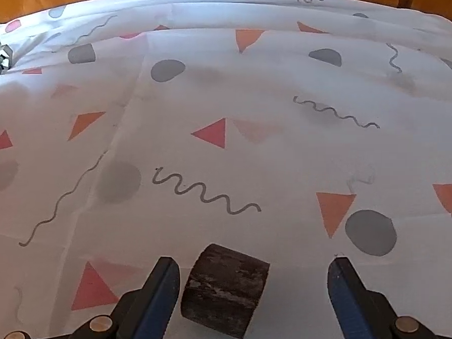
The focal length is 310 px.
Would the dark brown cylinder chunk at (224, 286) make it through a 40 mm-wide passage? Yes
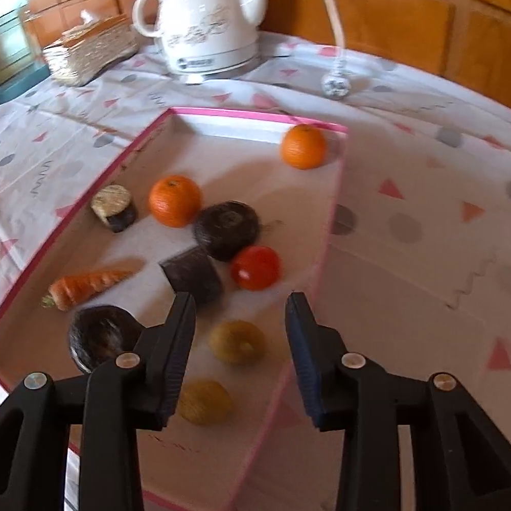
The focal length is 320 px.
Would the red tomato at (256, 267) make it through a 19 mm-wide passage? No
